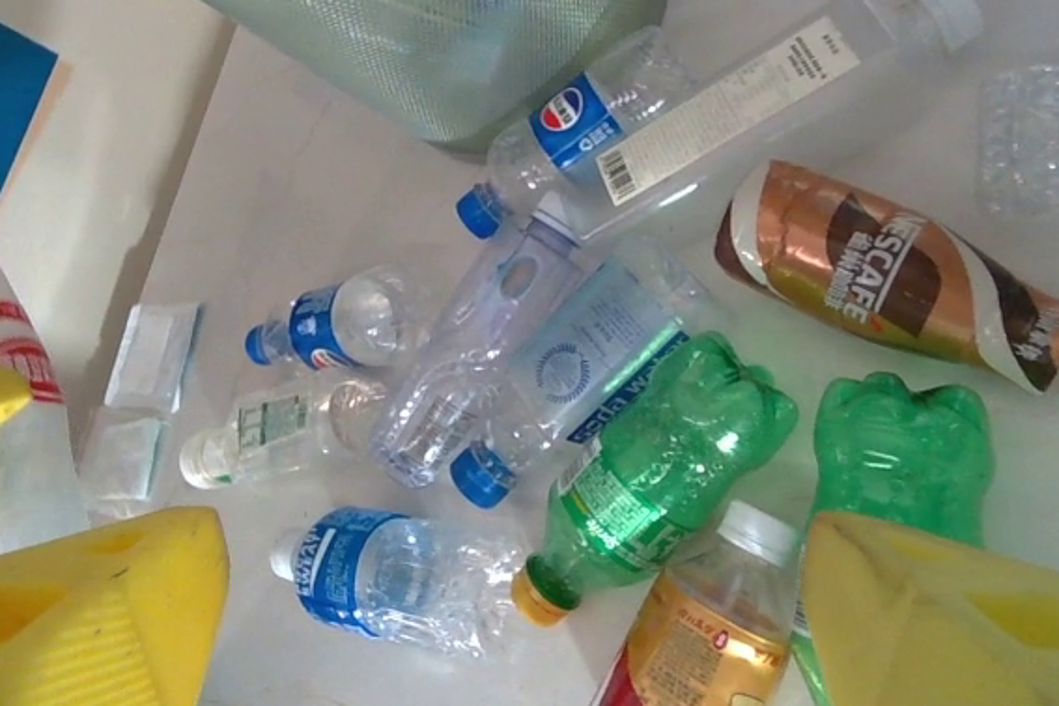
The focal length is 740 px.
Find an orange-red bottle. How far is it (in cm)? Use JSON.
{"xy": [705, 630], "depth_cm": 27.6}
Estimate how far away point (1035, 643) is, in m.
0.071
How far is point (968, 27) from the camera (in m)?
0.323
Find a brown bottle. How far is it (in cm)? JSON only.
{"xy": [891, 277], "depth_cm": 28.2}
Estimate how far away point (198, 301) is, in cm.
65.3
